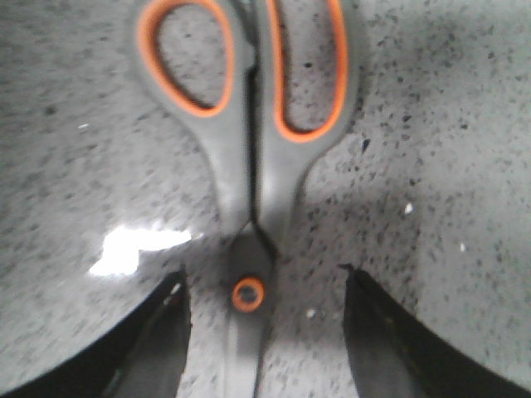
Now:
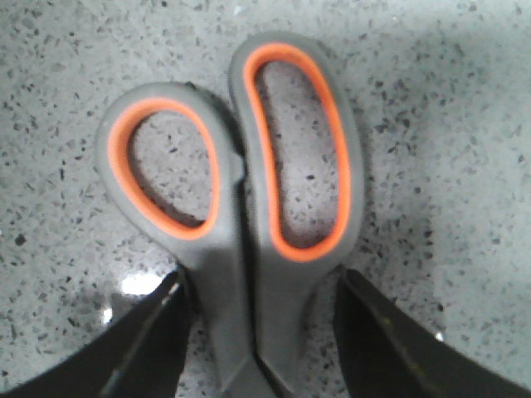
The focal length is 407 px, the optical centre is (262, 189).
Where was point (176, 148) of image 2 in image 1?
[192, 35]
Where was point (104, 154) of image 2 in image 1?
[127, 31]
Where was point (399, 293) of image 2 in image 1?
[378, 169]
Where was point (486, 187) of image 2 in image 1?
[459, 80]
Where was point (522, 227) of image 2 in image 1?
[487, 115]
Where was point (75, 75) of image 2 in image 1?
out of view
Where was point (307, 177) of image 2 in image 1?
[305, 65]
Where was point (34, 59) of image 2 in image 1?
out of view
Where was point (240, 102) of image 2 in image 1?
out of view
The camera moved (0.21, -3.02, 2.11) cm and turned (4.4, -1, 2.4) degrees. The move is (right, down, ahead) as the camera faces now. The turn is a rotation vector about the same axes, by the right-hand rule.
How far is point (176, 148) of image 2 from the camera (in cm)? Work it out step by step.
Match in image 1: (192, 35)
Lens distortion: small
Corrected for the turn = (192, 35) rotated by (-4.4, 1, -2.4) degrees = (195, 73)
Shift in y = 73 − 148 = -75 px
Pixels from centre = 73 − 189 = -116 px
Depth = (focal length × move down − pixels from centre × move ahead) / shift = (407 × (-3.02) − (-116) × 2.11) / (-75) = (-1229.14 − (-244.76)) / (-75) = -984.38 / (-75) = 13.1 cm
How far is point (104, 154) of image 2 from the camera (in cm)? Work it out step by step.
Match in image 1: (127, 31)
Lens distortion: small
Corrected for the turn = (127, 31) rotated by (-4.4, 1, -2.4) degrees = (133, 72)
Shift in y = 72 − 154 = -82 px
Pixels from centre = 72 − 189 = -117 px
Depth = (focal length × move down − pixels from centre × move ahead) / shift = (407 × (-3.02) − (-117) × 2.11) / (-82) = (-1229.14 − (-246.87)) / (-82) = -982.27 / (-82) = 12.0 cm
